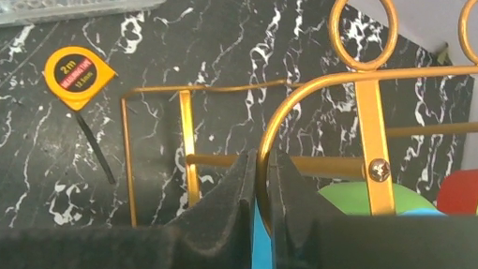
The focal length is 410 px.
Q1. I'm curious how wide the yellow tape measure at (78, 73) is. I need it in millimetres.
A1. 58 millimetres

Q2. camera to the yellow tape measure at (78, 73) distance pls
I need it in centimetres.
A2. 41 centimetres

